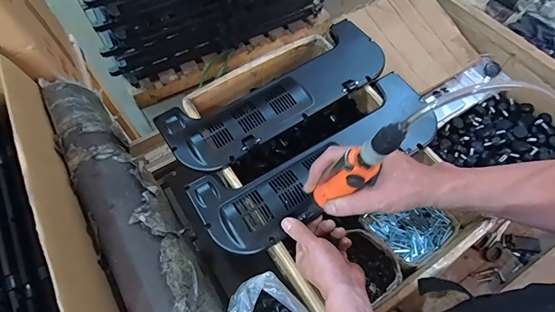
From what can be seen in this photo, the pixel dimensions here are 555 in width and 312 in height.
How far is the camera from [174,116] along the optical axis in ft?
2.181

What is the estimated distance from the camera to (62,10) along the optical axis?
206.9 cm

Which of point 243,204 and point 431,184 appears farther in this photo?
point 243,204

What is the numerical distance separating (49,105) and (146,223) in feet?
1.054

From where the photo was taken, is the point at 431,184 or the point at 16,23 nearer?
the point at 431,184

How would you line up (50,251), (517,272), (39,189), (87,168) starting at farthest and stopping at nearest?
(517,272) > (87,168) > (39,189) > (50,251)

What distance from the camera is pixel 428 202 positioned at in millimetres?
407

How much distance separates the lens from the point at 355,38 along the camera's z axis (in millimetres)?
752

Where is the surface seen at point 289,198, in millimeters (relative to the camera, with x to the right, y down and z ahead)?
(20, 71, 581)

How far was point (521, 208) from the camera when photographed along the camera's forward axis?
383 millimetres

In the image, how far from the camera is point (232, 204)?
582 millimetres

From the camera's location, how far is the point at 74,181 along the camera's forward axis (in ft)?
1.978

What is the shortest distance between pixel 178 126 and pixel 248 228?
0.242m

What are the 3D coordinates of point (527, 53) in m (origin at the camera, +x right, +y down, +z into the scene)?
(0.556, -0.227, 0.768)

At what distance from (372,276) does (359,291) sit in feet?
0.674

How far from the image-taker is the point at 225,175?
0.615 m

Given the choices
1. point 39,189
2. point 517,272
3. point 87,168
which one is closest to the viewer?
point 39,189

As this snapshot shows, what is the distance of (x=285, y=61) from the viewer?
78.6 centimetres

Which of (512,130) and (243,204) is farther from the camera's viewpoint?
(512,130)

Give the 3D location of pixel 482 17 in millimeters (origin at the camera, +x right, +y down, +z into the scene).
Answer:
(478, -323, 807)

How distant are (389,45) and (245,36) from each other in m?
1.050

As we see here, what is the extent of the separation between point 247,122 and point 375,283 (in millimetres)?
385

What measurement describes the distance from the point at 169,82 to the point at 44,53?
0.970 meters
